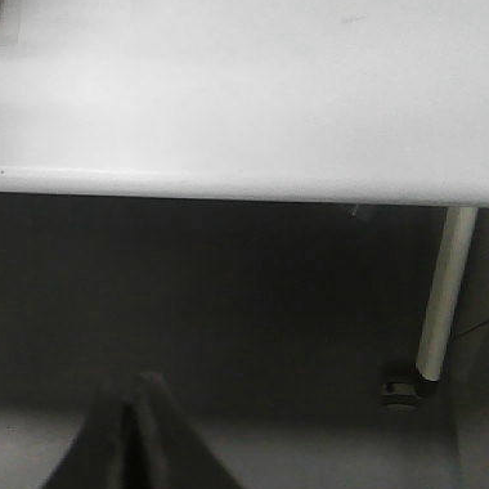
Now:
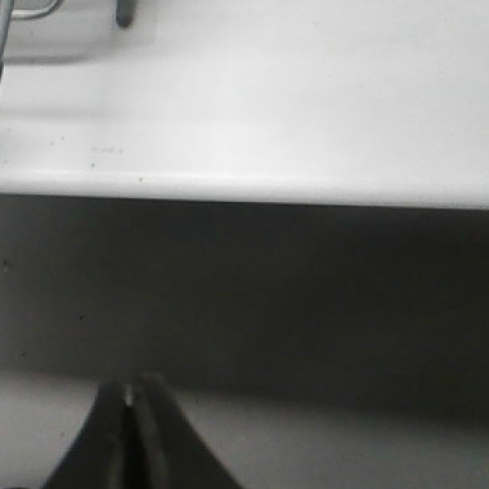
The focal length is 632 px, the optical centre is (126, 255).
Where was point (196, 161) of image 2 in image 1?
[58, 155]
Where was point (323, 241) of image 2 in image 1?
[195, 261]
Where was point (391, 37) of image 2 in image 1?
[234, 49]
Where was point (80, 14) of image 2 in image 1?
out of view
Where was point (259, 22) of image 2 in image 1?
[117, 30]
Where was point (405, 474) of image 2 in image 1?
[272, 480]
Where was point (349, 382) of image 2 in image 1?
[220, 395]
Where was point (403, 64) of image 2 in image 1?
[244, 73]
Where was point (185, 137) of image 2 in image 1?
[48, 132]
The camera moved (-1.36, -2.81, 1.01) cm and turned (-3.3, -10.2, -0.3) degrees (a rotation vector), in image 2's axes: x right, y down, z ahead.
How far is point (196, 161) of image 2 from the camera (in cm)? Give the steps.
Match in image 1: (58, 155)
Lens distortion: small
Corrected for the turn = (58, 155) rotated by (3.3, 10.2, 0.3) degrees = (171, 118)
Parallax in y = 118 − 161 = -43 px
Pixels from centre = 118 − 255 = -137 px
Depth = (focal length × move down − pixels from centre × move ahead) ÷ parallax = (632 × (-2.81) − (-137) × 1.01) ÷ (-43) = (-1775.92 − (-138.37)) ÷ (-43) = -1637.55 ÷ (-43) = 38.1 cm
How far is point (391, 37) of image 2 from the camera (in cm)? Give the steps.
Match in image 1: (234, 49)
Lens distortion: small
Corrected for the turn = (234, 49) rotated by (3.3, 10.2, 0.3) degrees = (360, -3)
Parallax in y = -3 − 37 = -40 px
Pixels from centre = -3 − 255 = -258 px
Depth = (focal length × move down − pixels from centre × move ahead) ÷ parallax = (632 × (-2.81) − (-258) × 1.01) ÷ (-40) = (-1775.92 − (-260.58)) ÷ (-40) = -1515.34 ÷ (-40) = 37.9 cm
